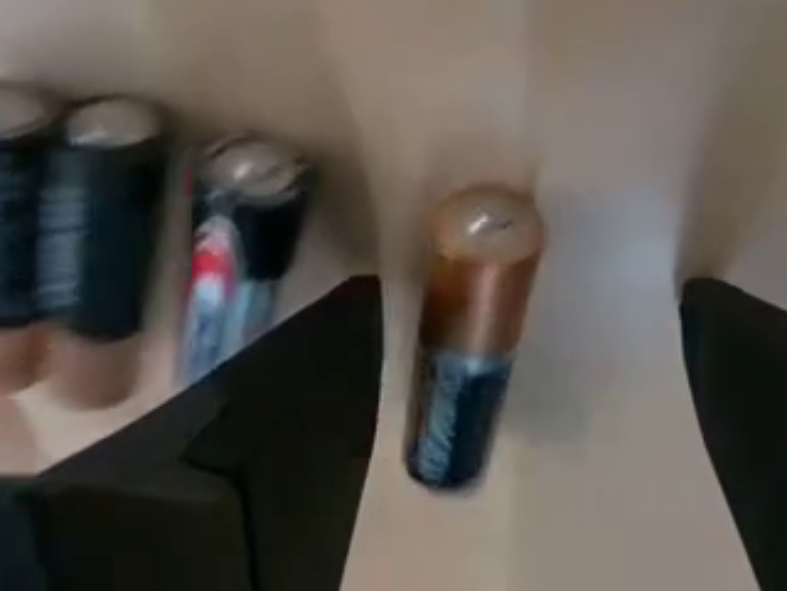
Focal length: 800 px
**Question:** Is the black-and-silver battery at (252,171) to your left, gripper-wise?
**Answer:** yes

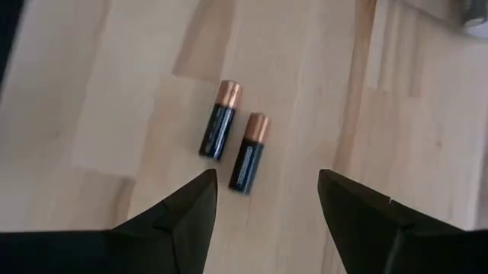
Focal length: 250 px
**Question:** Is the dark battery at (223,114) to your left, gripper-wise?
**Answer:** yes

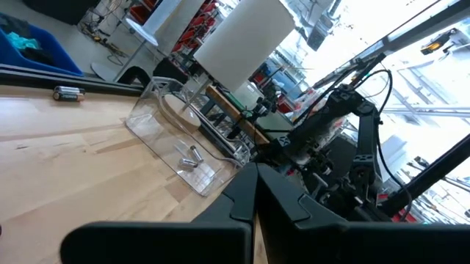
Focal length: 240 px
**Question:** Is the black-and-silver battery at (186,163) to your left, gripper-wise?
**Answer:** yes

